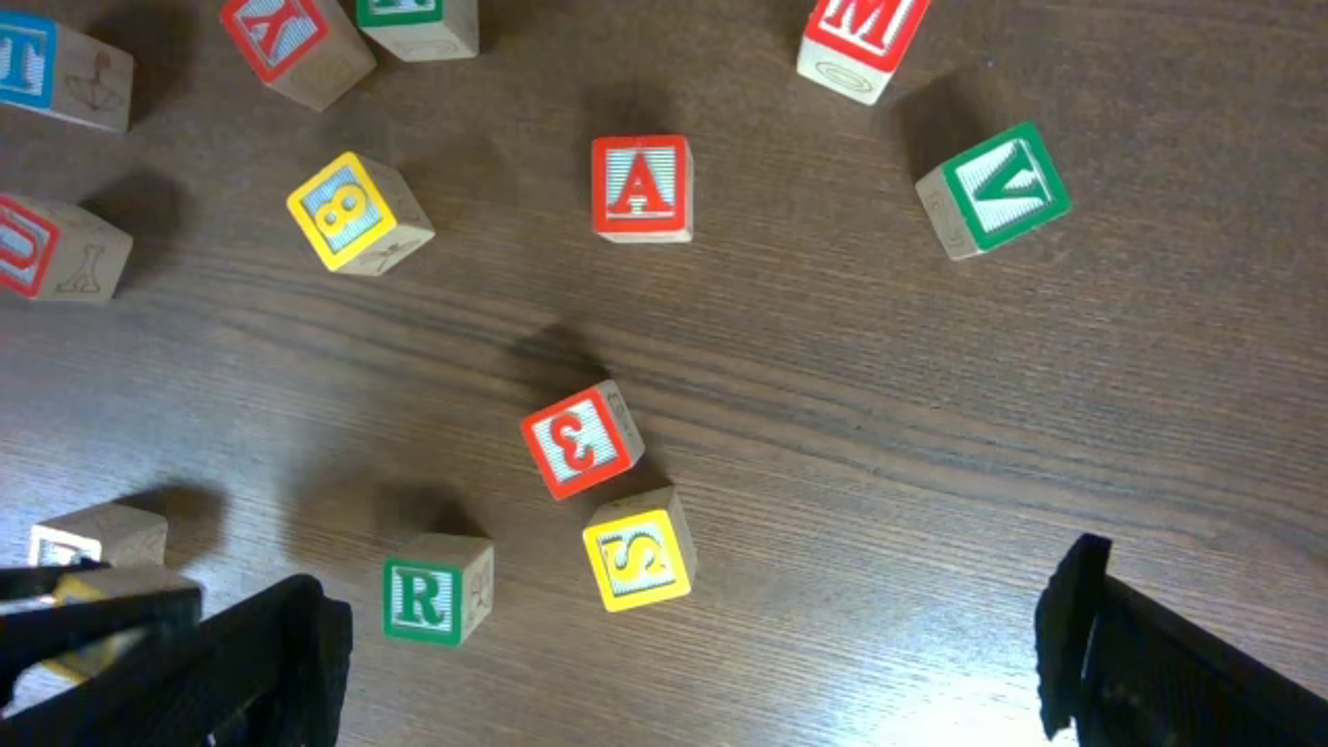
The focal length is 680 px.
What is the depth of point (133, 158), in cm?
26.8
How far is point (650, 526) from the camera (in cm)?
22.5
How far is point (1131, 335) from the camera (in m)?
0.229
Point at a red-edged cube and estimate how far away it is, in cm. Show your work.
Pixel: (584, 436)
Edge pixels: (565, 399), (603, 480)
Span in pixels = sqrt((603 - 565)^2 + (480 - 399)^2) = 89 px
Physical span ≈ 3.0 cm
Distance = focal length * physical span / span in pixels = 680 * 3.0 / 89 = 22.9 cm
